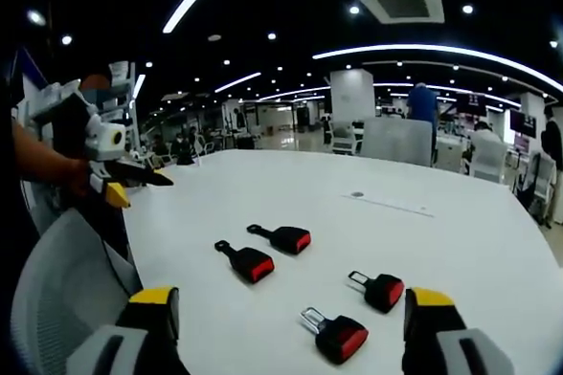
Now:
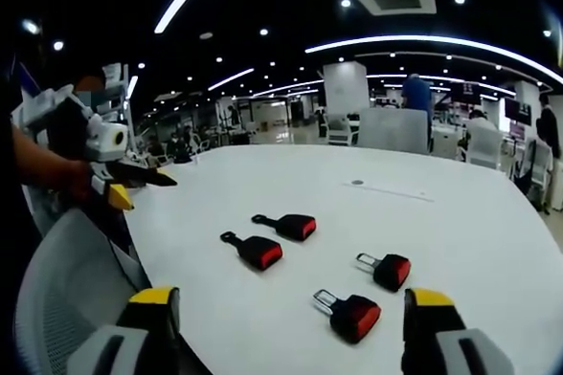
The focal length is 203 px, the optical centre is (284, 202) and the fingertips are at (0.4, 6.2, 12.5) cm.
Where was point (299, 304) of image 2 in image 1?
[287, 321]
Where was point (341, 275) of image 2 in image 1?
[331, 293]
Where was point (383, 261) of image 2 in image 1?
[375, 281]
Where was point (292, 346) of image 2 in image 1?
[276, 363]
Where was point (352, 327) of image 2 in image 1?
[337, 348]
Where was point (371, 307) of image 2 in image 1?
[358, 329]
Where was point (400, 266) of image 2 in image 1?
[392, 287]
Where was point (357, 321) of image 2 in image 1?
[343, 343]
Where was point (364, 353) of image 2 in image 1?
[348, 374]
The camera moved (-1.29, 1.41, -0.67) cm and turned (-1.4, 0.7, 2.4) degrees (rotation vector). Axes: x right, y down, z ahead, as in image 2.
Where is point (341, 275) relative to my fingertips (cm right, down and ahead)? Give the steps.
In image 1: (331, 293)
Lens distortion: too large to triangulate
Depth by eye ≈ 28.4 cm
Right of the camera ≈ 8.6 cm
Down from the camera ≈ 11.2 cm
Offset = (right, down, depth) - fingertips = (8.6, 11.2, 28.4) - (0.4, 6.2, 12.5) = (8.2, 5.0, 15.9) cm
Between the fingers? no
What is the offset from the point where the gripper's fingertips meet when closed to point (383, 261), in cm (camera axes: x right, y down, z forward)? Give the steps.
In image 1: (375, 281)
Lens distortion: too large to triangulate
Depth by eye ≈ 26.4 cm
Right of the camera ≈ 14.6 cm
Down from the camera ≈ 8.7 cm
Offset = (right, down, depth) - fingertips = (14.6, 8.7, 26.4) - (0.4, 6.2, 12.5) = (14.2, 2.5, 13.9) cm
Between the fingers? no
